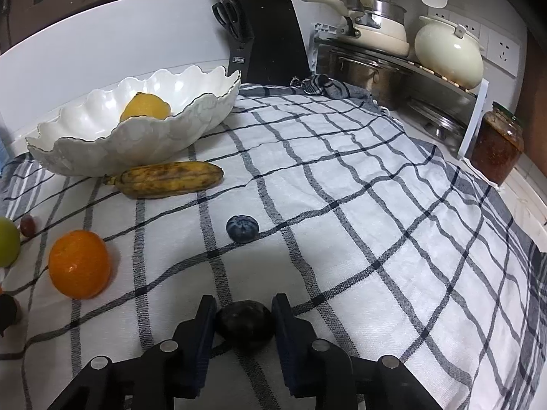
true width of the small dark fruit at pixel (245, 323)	2.7 cm
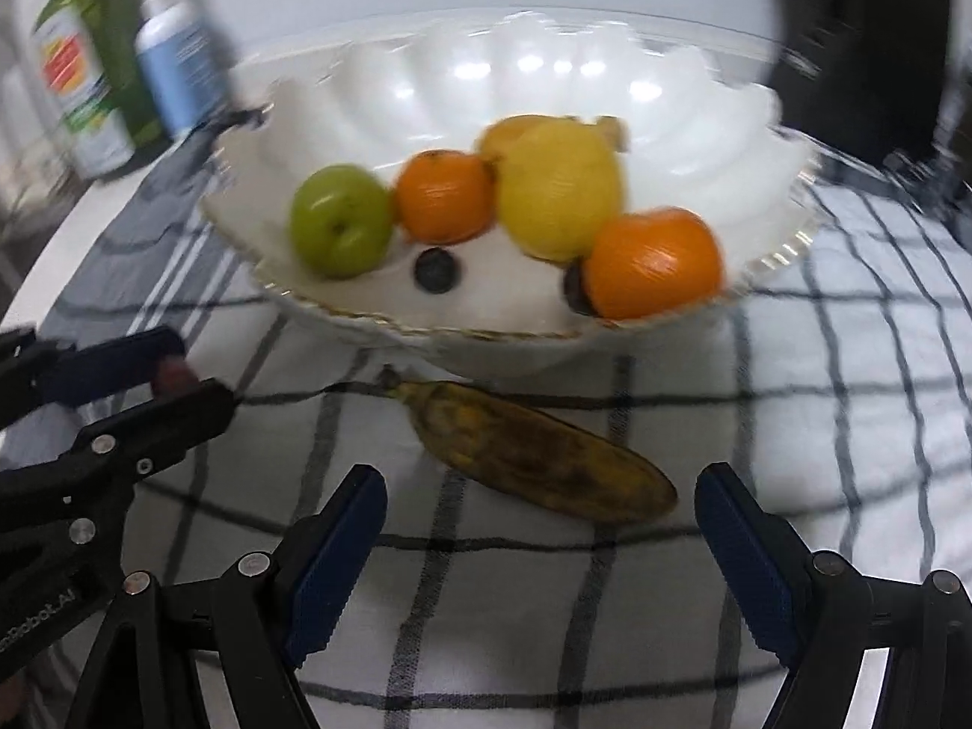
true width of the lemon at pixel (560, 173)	5.1 cm
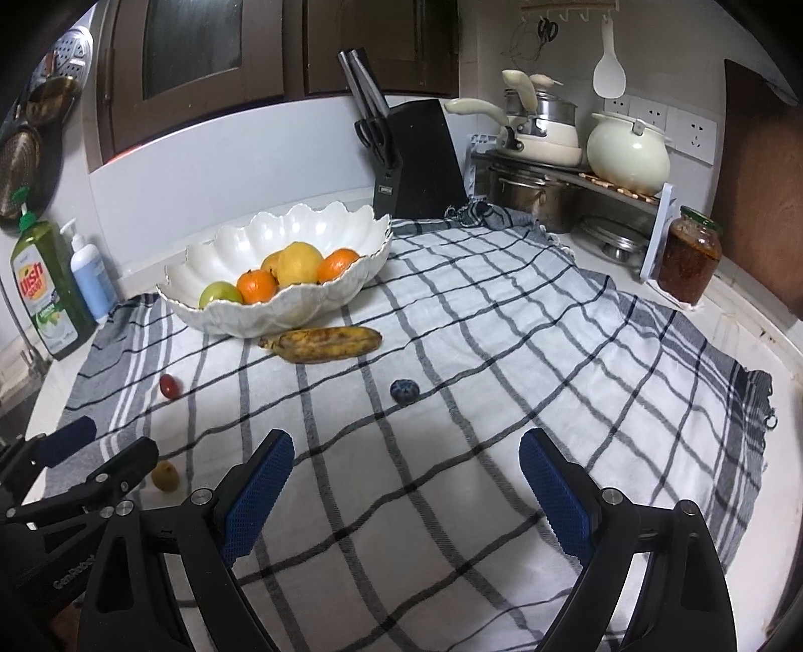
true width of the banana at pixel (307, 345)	2.8 cm
